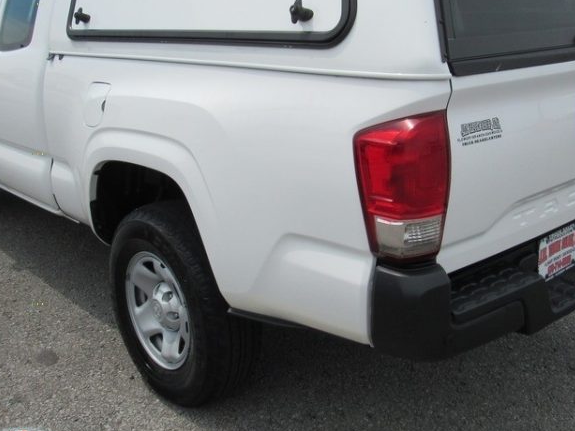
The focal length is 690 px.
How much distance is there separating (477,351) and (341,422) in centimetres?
84

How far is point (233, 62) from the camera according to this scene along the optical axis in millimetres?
2381

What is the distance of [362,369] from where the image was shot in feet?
10.4

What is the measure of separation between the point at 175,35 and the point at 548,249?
1623mm

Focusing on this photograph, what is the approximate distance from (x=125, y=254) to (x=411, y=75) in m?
1.55

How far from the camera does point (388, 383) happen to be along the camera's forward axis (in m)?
3.05

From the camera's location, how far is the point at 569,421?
276 cm

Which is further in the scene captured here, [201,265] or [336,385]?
[336,385]

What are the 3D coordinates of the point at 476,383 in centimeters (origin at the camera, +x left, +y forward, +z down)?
(-82, 303, 73)

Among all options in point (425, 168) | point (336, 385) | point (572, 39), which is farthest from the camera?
point (336, 385)

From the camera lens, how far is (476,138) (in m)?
2.06

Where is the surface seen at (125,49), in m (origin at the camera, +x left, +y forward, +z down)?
(0.68, 2.87, -0.70)

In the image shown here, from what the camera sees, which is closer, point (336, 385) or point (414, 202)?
point (414, 202)

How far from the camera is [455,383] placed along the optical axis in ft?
9.98

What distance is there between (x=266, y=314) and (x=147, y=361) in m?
0.83

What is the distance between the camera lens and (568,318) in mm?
3554

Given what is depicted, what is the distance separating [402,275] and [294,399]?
1166 mm

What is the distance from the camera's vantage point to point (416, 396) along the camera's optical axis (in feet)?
9.70

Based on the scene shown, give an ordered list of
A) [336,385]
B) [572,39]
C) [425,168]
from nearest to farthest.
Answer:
[425,168]
[572,39]
[336,385]

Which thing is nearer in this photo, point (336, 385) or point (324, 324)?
point (324, 324)

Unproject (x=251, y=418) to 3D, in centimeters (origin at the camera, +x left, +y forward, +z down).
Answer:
(14, 285, 81)

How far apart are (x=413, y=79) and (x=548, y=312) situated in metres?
1.01

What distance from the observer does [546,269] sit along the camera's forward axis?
254 cm
